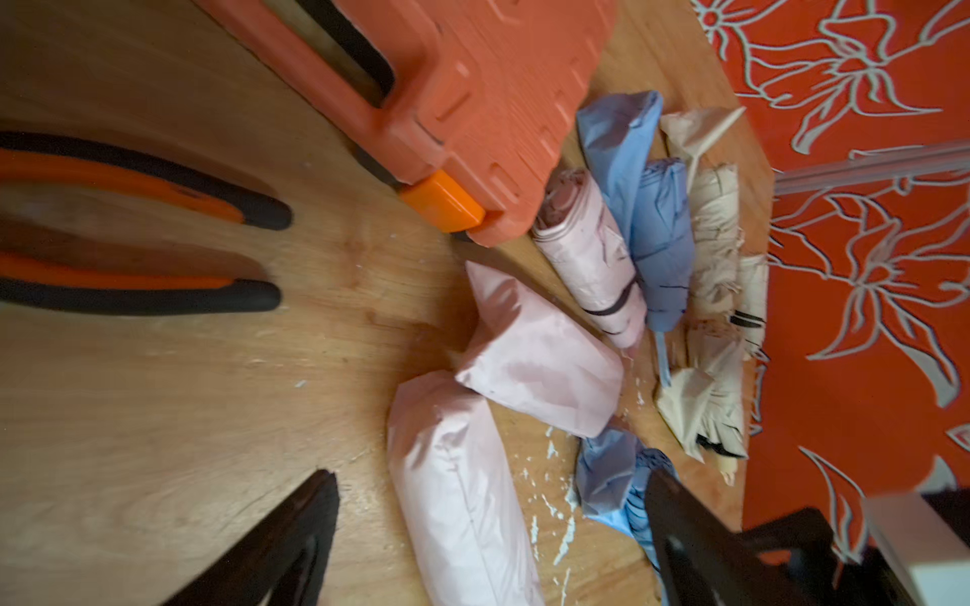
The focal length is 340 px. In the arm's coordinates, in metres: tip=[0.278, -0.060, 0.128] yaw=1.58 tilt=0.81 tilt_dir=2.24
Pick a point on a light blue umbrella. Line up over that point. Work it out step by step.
Light blue umbrella: pixel (644, 188)
Spot straight below the gripper: (356, 393)
Gap right in the picture ~ 0.246 m
Gap up in the picture ~ 0.139 m
Picture right, in the arm's axes = (cos(yaw), sin(yaw)) = (cos(1.58), sin(1.58)) = (-0.009, 1.000)
Picture up, in the arm's axes = (-sin(yaw), cos(yaw)) = (-1.000, -0.009)
Move = gap right * picture right + gap up * picture up = 0.246 * (-0.009, 1.000) + 0.139 * (-1.000, -0.009) = (-0.141, 0.245) m
New position = tip + move = (0.278, -0.060) + (-0.141, 0.245) = (0.137, 0.185) m
Distance to move = sqrt((-0.141)**2 + 0.245**2) = 0.283 m
Lined up to begin with (within 0.02 m)? 0.283 >= 0.02, so no
